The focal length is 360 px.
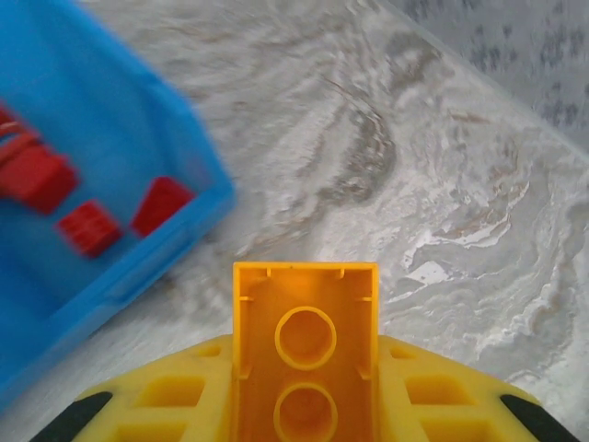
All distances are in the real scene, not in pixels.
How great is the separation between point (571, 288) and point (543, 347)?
2.62 inches

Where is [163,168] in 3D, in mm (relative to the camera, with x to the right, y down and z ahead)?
(-114, -45, 303)

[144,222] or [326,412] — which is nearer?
[326,412]

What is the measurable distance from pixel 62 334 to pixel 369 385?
8.05 inches

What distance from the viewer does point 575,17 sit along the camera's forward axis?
1.225 feet

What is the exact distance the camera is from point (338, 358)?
7.6cm

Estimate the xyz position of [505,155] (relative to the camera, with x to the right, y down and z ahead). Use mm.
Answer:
(214, -69, 371)

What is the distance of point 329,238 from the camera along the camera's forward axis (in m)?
0.31

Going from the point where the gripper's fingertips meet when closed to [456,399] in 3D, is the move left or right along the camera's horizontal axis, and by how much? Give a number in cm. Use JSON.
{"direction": "right", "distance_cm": 2.9}

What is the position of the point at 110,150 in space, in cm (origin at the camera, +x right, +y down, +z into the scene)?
(-16.3, -6.1, 31.0)

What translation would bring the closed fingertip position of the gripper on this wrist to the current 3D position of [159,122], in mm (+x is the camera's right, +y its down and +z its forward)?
(-93, -100, 143)

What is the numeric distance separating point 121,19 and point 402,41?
12.07 inches

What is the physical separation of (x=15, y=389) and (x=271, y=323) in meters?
0.22

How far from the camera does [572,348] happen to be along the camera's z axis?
0.995 feet

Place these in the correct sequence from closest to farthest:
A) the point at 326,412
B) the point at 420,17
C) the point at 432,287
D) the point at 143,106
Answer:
the point at 326,412 → the point at 143,106 → the point at 432,287 → the point at 420,17

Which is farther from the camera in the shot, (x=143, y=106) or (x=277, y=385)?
(x=143, y=106)

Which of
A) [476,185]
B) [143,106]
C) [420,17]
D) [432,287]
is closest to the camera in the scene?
[143,106]

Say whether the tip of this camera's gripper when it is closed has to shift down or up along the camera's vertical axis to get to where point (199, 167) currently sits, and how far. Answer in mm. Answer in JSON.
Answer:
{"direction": "up", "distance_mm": 72}

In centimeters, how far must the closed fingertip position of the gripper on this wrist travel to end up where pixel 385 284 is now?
22.1

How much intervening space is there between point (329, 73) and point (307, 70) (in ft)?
0.07

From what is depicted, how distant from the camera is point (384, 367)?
7.3 centimetres

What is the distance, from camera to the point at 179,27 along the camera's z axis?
1.238 ft

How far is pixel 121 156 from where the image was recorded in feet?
1.01

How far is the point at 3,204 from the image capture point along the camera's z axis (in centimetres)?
27.9

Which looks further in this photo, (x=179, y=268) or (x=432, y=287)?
(x=432, y=287)

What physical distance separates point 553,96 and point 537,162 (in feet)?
0.42

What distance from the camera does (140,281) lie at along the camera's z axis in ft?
0.80
